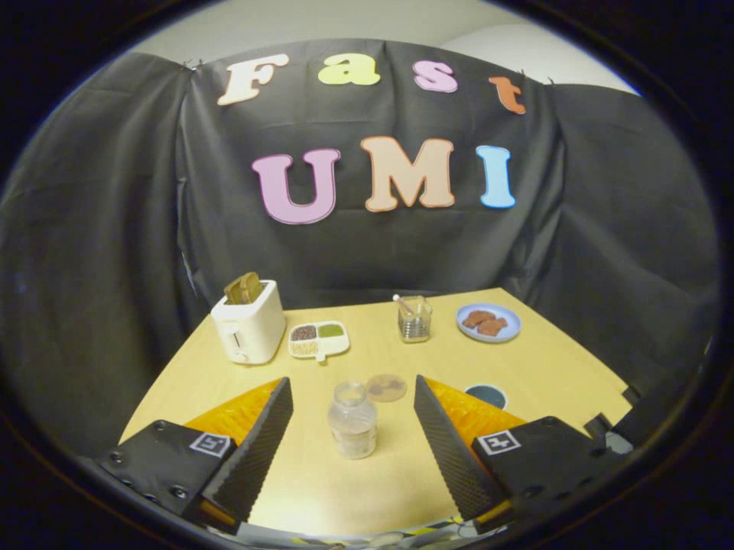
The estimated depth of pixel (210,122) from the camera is 65 cm.
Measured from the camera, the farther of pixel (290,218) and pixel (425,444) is pixel (290,218).
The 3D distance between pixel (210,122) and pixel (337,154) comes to 56 cm.
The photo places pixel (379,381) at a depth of 49 cm.
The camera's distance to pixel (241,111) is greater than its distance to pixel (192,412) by 32 cm.
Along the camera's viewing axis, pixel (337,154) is 78 cm out.
